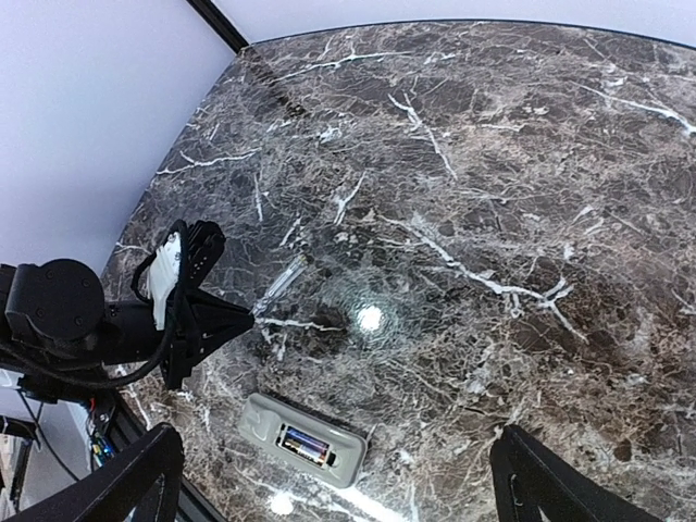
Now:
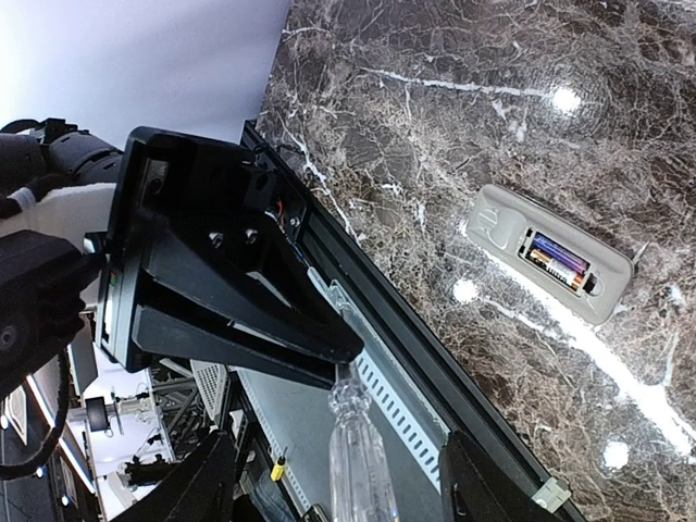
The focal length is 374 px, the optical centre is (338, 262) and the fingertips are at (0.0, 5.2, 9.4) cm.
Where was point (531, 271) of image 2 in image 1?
[287, 456]
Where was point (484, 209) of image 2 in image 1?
[250, 411]
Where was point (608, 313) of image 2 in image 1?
[350, 479]
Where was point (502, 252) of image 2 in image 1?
[264, 443]
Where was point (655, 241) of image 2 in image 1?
[382, 422]
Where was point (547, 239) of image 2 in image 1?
[296, 431]
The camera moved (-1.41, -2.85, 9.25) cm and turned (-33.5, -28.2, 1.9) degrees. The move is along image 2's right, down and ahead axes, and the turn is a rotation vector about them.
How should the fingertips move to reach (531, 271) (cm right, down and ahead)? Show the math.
Same point in image 1: (287, 456)
Lens distortion: too large to triangulate
Depth: about 23.6 cm
Right of the camera: about 13.4 cm
Down from the camera: about 0.6 cm
Offset = (right, down, depth) - fingertips = (13.4, 0.6, 23.6) - (0.0, 5.2, 9.4) = (13.4, -4.6, 14.2) cm
Would closing now pinch that exact spot? no
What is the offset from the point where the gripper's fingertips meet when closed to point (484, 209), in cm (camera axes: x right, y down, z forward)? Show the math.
Same point in image 1: (250, 411)
Lens distortion: too large to triangulate
Depth: about 26.1 cm
Right of the camera: about 10.9 cm
Down from the camera: about -3.9 cm
Offset = (right, down, depth) - fingertips = (10.9, -3.9, 26.1) - (0.0, 5.2, 9.4) = (10.9, -9.1, 16.7) cm
Would closing now pinch that exact spot? no
